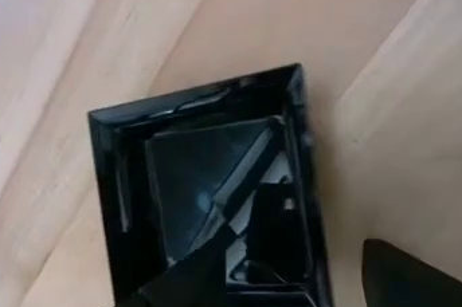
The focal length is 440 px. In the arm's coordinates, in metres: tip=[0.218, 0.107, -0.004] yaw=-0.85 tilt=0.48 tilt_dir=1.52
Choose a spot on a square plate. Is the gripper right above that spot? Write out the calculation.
Square plate: pixel (218, 212)
Going straight down, the gripper lands at: (281, 259)
Error right in the picture ≈ -0.018 m
Error up in the picture ≈ 0.012 m
Picture right, in the arm's axes = (cos(yaw), sin(yaw)) = (cos(-0.85), sin(-0.85)) = (0.660, -0.751)
Picture up, in the arm's axes = (-sin(yaw), cos(yaw)) = (0.751, 0.660)
Move = error right × picture right + error up × picture up = -0.018 × (0.660, -0.751) + 0.012 × (0.751, 0.660) = (-0.003, 0.021) m
Target = tip + move = (0.218, 0.107) + (-0.003, 0.021) = (0.215, 0.128) m
Length of the move = √((-0.003)² + 0.021²) = 0.021 m
Lined up (within 0.02 m)? 0.021 ≥ 0.02, so no
